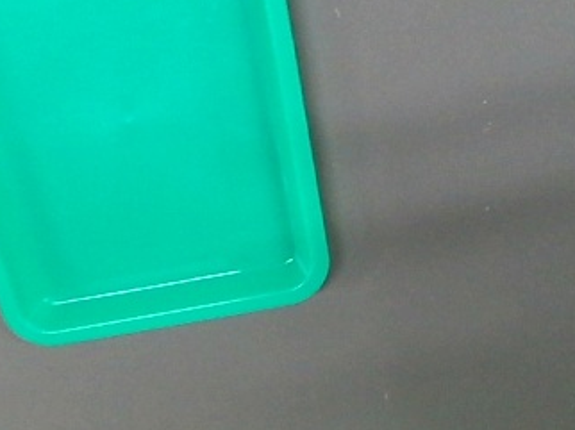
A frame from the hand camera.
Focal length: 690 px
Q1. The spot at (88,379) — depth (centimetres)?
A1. 59.8

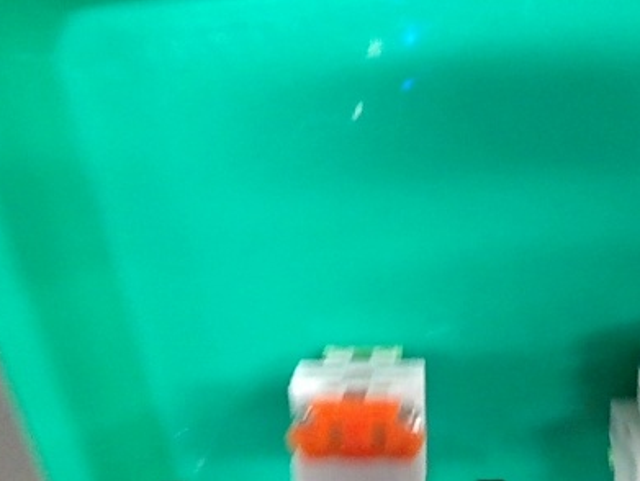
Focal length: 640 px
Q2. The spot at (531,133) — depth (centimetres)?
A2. 16.2

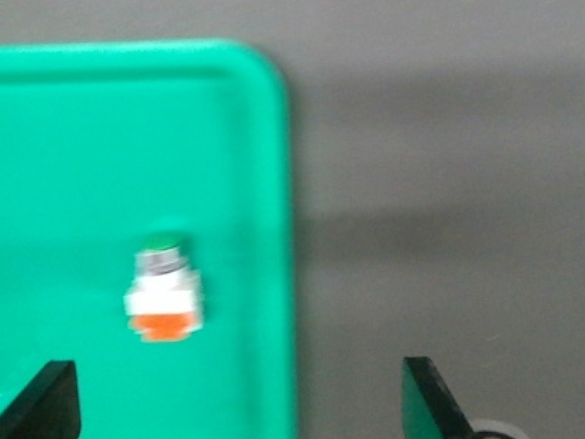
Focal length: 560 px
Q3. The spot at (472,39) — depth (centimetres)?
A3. 30.9

